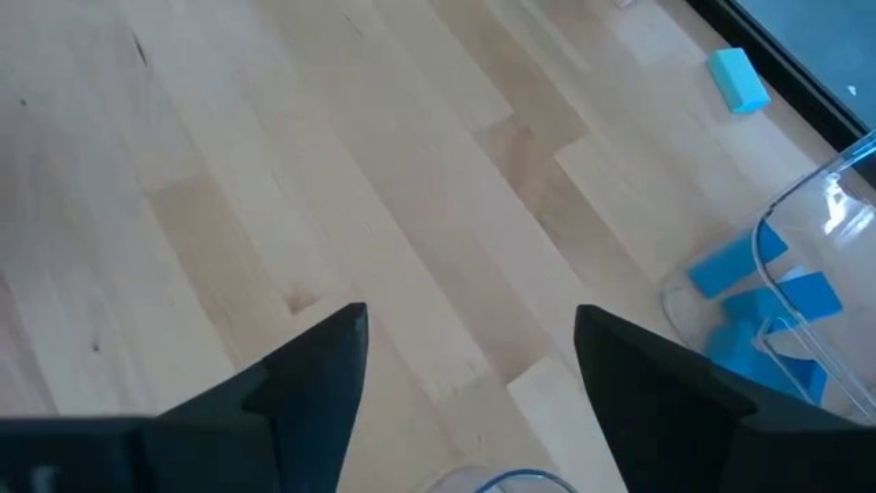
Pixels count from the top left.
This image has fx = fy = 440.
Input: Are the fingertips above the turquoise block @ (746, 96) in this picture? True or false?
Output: False.
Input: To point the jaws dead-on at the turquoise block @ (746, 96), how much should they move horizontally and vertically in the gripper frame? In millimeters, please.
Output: 263 mm right and 45 mm up to line up with the turquoise block @ (746, 96).
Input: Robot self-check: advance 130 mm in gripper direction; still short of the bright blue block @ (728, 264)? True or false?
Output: true
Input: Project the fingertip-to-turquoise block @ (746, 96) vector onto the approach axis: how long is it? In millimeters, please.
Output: 316 mm in the pointing direction.
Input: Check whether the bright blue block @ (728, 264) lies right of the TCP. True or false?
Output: true
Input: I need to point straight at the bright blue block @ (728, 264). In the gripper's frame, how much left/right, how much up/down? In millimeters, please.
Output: To line the gripper up with the bright blue block @ (728, 264) in its own frame, it should move 196 mm right and 66 mm down.
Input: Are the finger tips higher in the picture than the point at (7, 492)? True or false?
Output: True.
